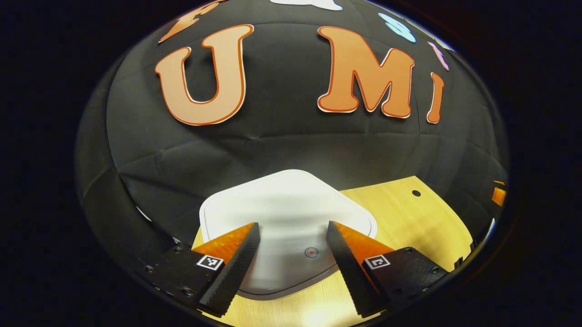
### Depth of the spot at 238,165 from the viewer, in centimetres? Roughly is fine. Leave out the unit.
45

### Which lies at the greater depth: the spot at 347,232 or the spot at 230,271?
spot at 347,232

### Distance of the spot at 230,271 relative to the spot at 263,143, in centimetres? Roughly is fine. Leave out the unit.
37

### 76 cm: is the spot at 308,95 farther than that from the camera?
No

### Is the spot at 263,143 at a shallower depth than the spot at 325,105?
No

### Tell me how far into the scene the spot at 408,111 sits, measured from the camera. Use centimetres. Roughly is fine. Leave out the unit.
35

